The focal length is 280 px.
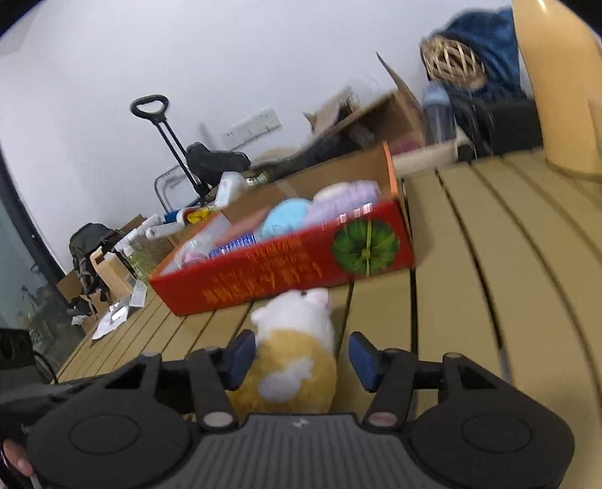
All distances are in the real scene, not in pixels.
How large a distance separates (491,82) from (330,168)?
0.597 metres

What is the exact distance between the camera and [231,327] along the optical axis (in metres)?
0.290

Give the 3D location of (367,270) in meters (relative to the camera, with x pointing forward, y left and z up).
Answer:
(0.244, -0.057, 0.002)

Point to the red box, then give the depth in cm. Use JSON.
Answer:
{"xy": [286, 267], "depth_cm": 26.1}

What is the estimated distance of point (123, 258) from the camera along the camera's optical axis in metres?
0.598

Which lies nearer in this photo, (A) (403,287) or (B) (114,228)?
(A) (403,287)

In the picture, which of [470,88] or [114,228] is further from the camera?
[114,228]

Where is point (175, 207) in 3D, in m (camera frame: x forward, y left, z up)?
(1.316, 0.656, 0.334)

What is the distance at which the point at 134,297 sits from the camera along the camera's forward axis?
52.6cm

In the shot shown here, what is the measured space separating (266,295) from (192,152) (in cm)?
82.2

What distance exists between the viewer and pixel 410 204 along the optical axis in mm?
336

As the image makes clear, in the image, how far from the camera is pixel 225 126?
3.285 ft

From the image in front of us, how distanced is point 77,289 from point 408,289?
1928 mm

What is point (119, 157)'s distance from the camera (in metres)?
1.187

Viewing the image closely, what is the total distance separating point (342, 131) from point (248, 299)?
0.429 m

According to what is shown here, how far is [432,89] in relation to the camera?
47.2cm

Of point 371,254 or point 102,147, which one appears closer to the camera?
point 371,254

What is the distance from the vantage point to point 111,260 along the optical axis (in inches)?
22.24
